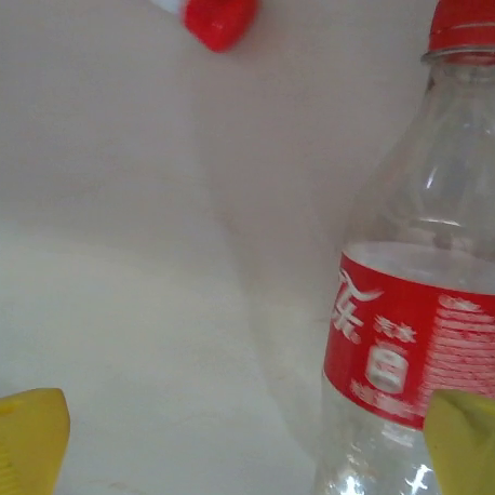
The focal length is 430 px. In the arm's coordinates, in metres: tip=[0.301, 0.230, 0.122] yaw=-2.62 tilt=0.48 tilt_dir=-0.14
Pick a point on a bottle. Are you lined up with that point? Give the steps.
Bottle: pixel (439, 318)
Spot straight below the gripper: (338, 293)
Error right in the picture: about 0.039 m
Error up in the picture: about 0.012 m (measured parallel to the ground, though from here the point appears below the landing spot)
Picture right, in the arm's axes = (cos(yaw), sin(yaw)) = (cos(-2.62), sin(-2.62)) = (-0.867, -0.498)
Picture up, in the arm's axes = (-sin(yaw), cos(yaw)) = (0.498, -0.867)
Move = error right * picture right + error up * picture up = 0.039 * (-0.867, -0.498) + 0.012 * (0.498, -0.867) = (-0.028, -0.030) m
Goal = tip + move = (0.301, 0.230) + (-0.028, -0.030) = (0.273, 0.200) m
Length of the move = sqrt((-0.028)^2 + (-0.030)^2) = 0.041 m
Lined up (within 0.02 m)? 0.041 >= 0.02, so no
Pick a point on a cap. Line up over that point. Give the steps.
Cap: pixel (217, 22)
Spot straight below the gripper: (338, 293)
Error right in the picture: about -0.048 m
Error up in the picture: about 0.113 m
Picture right, in the arm's axes = (cos(yaw), sin(yaw)) = (cos(-2.62), sin(-2.62)) = (-0.867, -0.498)
Picture up, in the arm's axes = (-sin(yaw), cos(yaw)) = (0.498, -0.867)
Move = error right * picture right + error up * picture up = -0.048 * (-0.867, -0.498) + 0.113 * (0.498, -0.867) = (0.098, -0.074) m
Goal = tip + move = (0.301, 0.230) + (0.098, -0.074) = (0.399, 0.156) m
Length of the move = sqrt(0.098^2 + (-0.074)^2) = 0.123 m
Already lined up (within 0.02 m)? 0.123 >= 0.02, so no
